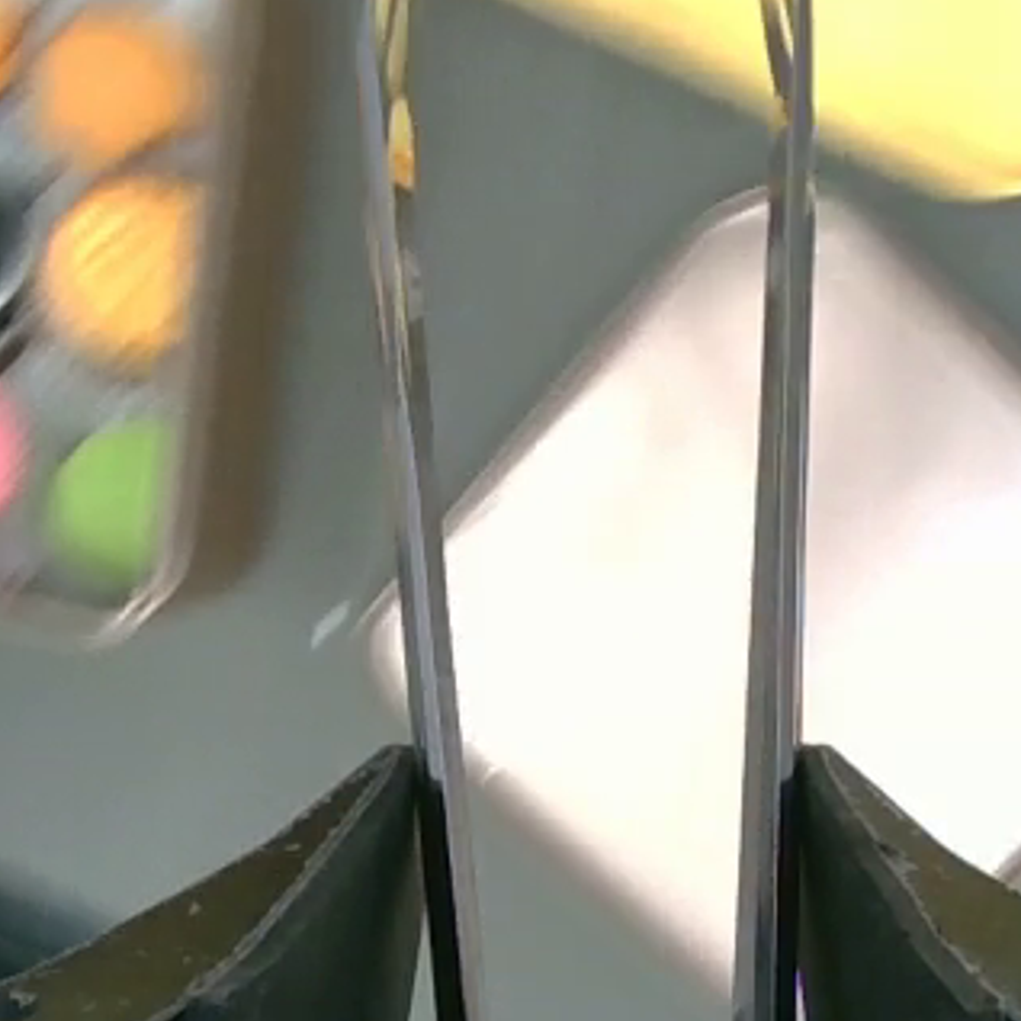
When the green cookie is dragged toward the photo's centre, which side of it trails, right or left?
Left.
Would a gripper entering from the right border of the photo reach the green cookie sooner than one entering from the left border?
No.
